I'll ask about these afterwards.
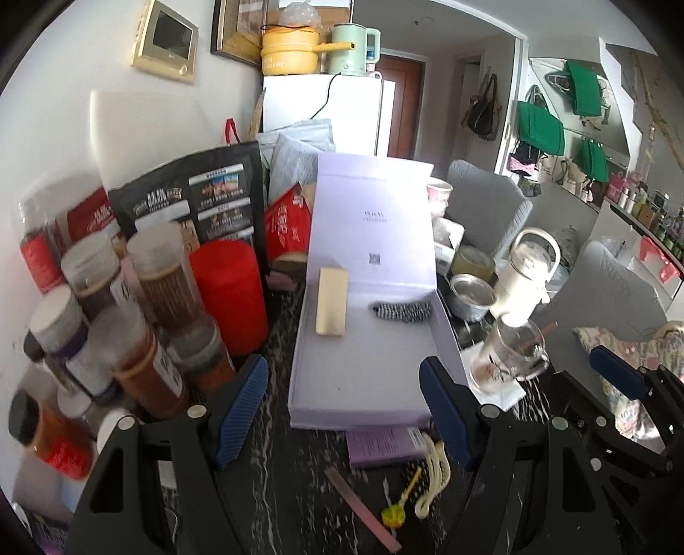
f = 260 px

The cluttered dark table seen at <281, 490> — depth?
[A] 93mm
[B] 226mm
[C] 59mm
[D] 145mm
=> [B] 226mm
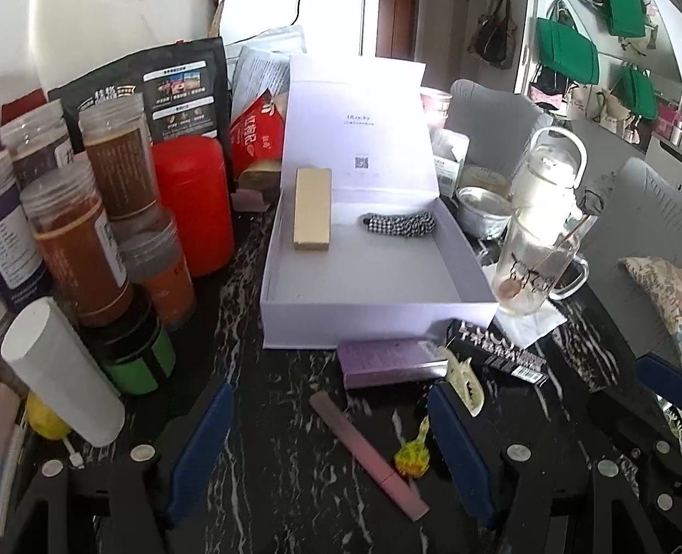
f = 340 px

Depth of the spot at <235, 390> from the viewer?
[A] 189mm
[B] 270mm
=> [B] 270mm
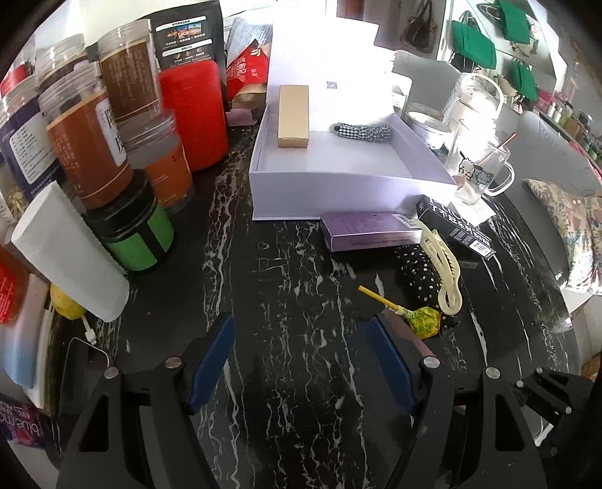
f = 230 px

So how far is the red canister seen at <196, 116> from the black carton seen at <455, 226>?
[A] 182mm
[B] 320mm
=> [B] 320mm
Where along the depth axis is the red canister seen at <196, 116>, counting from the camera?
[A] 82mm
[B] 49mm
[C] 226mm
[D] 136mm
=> [C] 226mm
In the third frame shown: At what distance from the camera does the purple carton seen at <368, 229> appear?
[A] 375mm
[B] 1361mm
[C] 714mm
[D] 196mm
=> [D] 196mm
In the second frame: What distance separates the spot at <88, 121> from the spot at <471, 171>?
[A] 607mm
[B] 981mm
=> [A] 607mm
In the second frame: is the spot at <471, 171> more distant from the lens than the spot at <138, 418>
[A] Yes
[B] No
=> [A] Yes
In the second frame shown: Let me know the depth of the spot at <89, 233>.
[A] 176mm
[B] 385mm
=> [A] 176mm
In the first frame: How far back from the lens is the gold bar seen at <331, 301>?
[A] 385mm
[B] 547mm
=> [A] 385mm
